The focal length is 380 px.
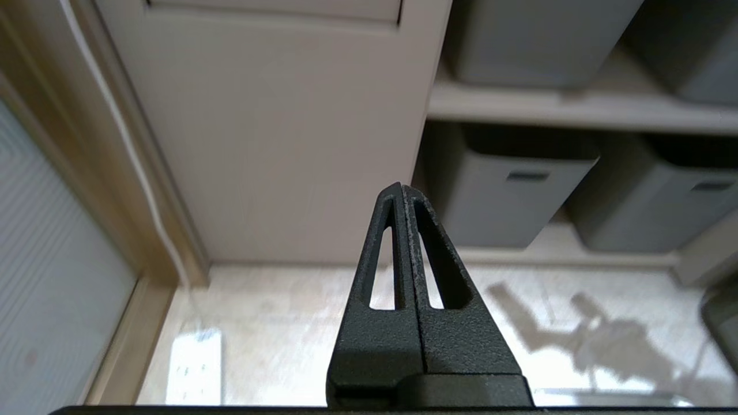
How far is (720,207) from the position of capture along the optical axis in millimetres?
779

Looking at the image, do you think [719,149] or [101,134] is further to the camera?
[719,149]

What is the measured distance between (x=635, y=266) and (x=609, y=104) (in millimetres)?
536

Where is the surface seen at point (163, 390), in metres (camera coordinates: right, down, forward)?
(-0.386, 0.346, 0.722)

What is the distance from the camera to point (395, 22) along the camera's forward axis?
0.466m

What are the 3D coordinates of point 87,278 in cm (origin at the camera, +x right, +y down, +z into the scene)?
(-43.5, 10.7, 59.1)

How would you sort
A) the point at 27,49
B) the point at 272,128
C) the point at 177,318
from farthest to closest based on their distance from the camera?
1. the point at 177,318
2. the point at 272,128
3. the point at 27,49

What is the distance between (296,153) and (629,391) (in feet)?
2.665

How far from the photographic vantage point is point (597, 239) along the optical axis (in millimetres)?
893

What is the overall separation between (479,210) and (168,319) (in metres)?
0.704

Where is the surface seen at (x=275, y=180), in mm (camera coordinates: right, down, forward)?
(-158, -52, 668)

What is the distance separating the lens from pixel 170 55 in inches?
19.01

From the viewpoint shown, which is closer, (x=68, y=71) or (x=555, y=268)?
(x=68, y=71)

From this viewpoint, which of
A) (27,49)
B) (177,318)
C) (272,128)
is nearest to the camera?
(27,49)

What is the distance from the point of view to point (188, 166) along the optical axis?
2.085 ft

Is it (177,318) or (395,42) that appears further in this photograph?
(177,318)

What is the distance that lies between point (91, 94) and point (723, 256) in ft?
3.995

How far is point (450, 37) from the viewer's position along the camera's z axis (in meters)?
0.612

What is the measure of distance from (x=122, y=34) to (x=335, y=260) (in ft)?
1.920

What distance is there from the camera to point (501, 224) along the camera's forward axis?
836 millimetres

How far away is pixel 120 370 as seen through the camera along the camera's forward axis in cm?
67.1

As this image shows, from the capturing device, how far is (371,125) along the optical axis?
1.906 ft

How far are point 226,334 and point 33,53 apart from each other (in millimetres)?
580
